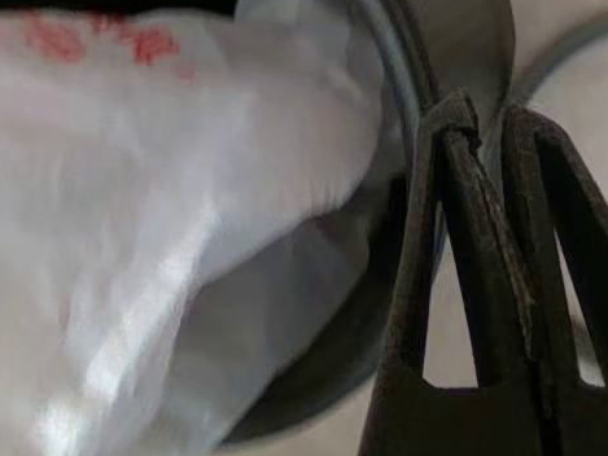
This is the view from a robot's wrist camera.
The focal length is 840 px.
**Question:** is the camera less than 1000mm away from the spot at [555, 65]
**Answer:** Yes

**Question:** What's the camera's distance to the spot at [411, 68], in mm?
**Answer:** 262

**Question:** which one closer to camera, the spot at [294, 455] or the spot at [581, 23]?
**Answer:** spot at [581, 23]

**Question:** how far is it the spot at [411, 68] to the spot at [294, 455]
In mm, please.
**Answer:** 511

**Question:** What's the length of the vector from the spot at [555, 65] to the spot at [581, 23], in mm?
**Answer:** 31

